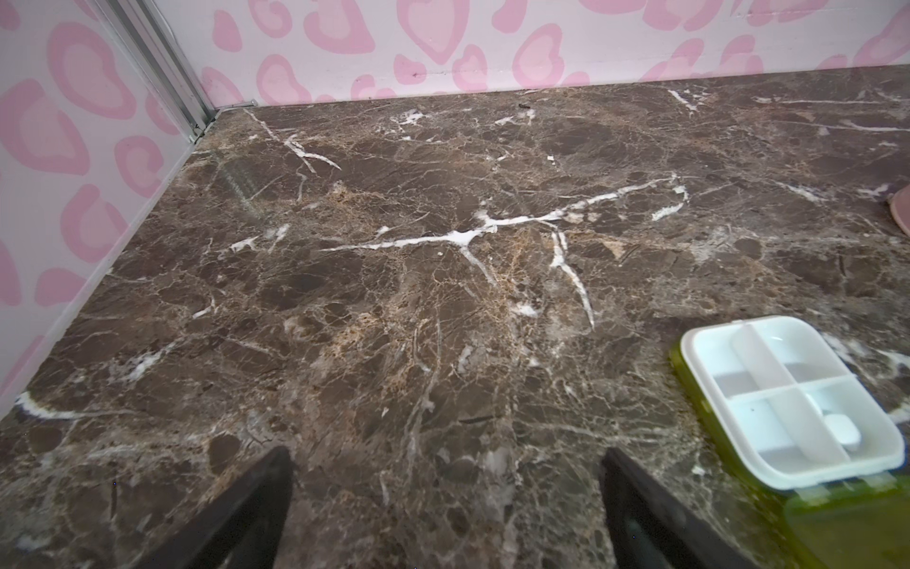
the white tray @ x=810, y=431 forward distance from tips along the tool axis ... 0.029 meters
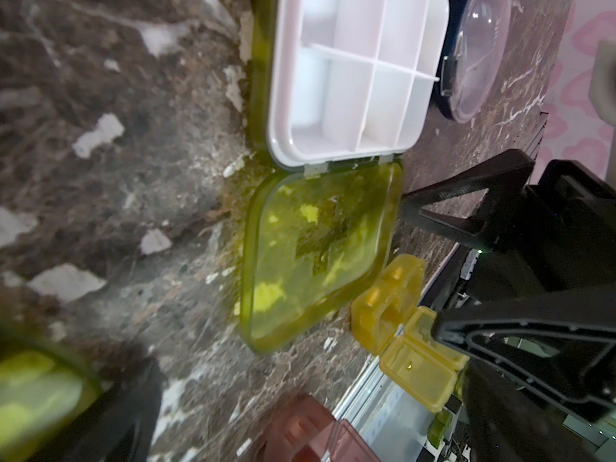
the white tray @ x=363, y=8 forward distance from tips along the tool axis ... 0.050 meters
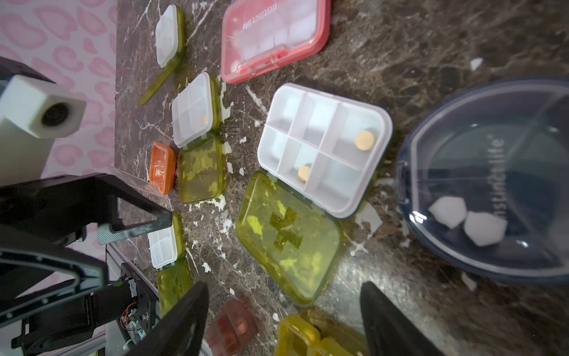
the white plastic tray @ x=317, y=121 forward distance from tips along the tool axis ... 0.078 meters
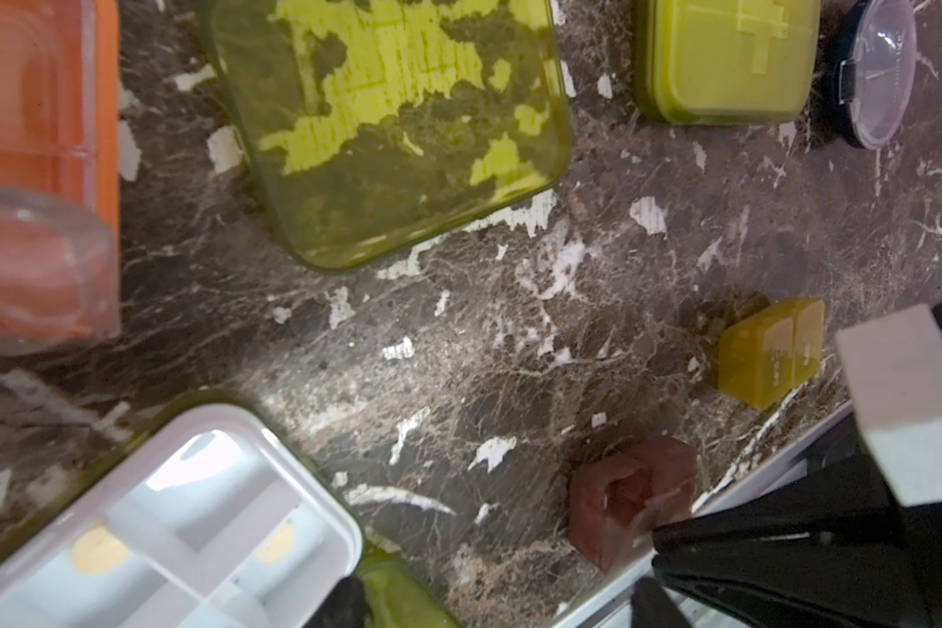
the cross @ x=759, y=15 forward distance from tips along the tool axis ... 0.165 meters
